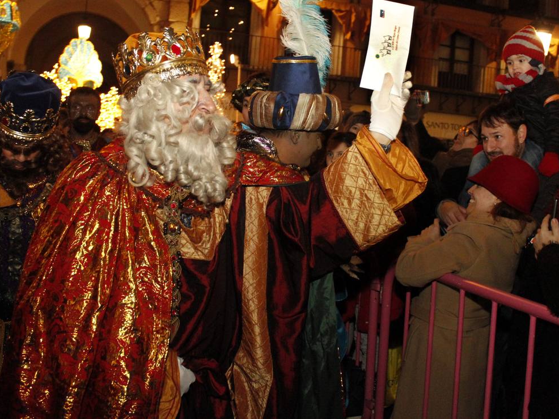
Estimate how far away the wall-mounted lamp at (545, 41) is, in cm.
542.6
